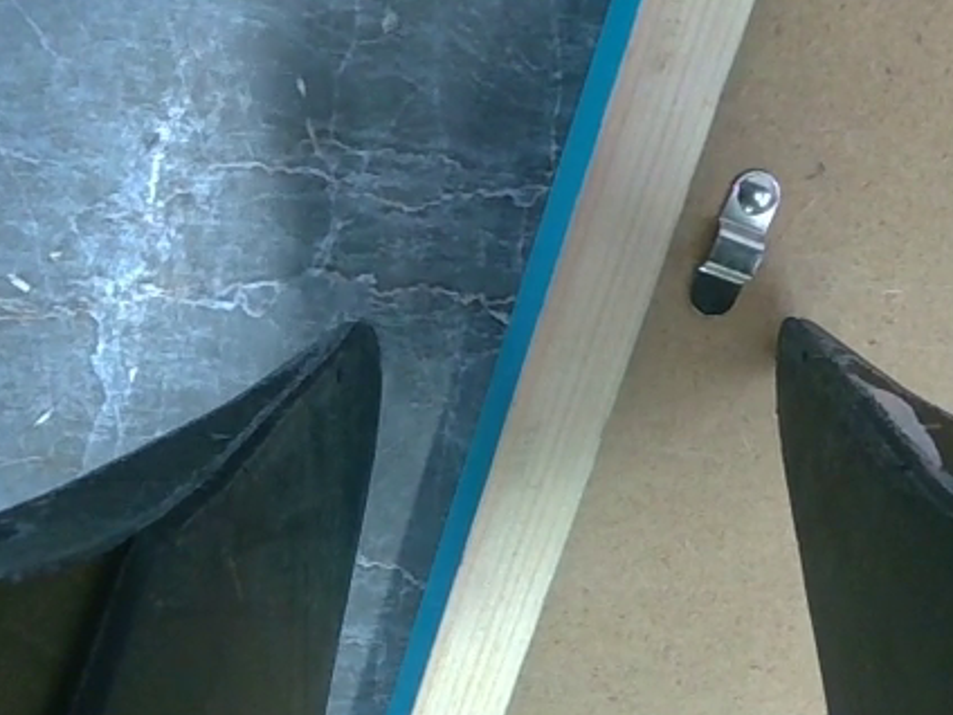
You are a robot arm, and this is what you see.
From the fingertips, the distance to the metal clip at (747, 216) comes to 1.3 inches.
